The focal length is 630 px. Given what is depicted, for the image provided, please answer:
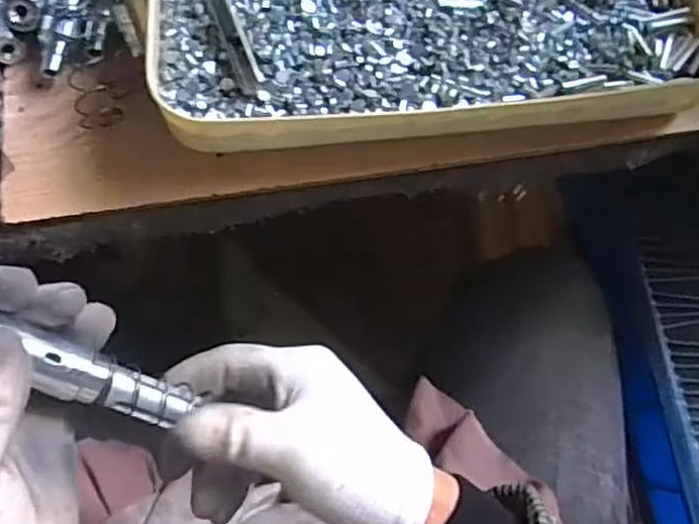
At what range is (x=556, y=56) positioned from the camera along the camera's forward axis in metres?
0.346

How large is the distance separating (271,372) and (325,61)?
162mm

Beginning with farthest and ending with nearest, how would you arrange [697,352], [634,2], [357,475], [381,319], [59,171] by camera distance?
[381,319] > [697,352] > [634,2] > [59,171] > [357,475]

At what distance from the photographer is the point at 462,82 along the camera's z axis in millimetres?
326

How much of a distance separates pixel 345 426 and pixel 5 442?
0.141 meters

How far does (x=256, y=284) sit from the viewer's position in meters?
0.926

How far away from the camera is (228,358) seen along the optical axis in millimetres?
307

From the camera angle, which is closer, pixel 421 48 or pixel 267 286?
pixel 421 48

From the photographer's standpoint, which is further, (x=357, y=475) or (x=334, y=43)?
(x=334, y=43)

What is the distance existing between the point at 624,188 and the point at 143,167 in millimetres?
516

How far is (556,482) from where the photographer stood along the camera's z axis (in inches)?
18.24

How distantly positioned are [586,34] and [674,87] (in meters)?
0.057

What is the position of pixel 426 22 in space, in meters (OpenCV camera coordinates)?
(0.043, -0.135, 0.347)

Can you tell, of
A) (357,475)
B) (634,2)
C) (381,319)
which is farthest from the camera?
(381,319)

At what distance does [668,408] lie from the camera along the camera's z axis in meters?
0.506

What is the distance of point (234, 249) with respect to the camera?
917mm

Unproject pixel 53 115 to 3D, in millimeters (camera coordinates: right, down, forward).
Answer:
(-166, -82, 339)

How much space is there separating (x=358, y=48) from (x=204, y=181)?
0.109m

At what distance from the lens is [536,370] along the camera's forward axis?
506 millimetres

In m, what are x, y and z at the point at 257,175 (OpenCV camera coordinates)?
(-0.050, -0.047, 0.335)

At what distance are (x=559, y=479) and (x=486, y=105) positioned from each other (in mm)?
282

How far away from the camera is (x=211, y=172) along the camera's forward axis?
33.6 centimetres

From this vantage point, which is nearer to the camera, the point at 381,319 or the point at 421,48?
the point at 421,48
